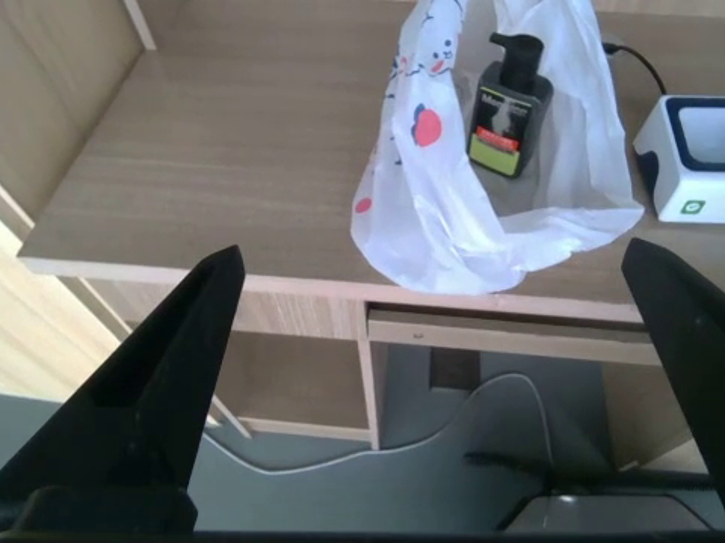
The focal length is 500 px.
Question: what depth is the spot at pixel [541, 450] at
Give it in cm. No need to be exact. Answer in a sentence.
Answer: Measured from the camera, the spot at pixel [541, 450] is 103 cm away.

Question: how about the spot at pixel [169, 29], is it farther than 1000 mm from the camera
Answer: no

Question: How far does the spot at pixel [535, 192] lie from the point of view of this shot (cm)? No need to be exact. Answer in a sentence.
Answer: The camera is separated from the spot at pixel [535, 192] by 49 cm.

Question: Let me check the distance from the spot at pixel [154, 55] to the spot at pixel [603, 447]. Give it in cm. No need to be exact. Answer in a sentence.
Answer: The 3D distance between the spot at pixel [154, 55] and the spot at pixel [603, 447] comes to 107 cm.

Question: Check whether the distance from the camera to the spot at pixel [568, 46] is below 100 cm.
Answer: yes

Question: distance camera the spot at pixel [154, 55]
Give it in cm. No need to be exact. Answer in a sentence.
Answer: The camera sees the spot at pixel [154, 55] at a depth of 65 cm.

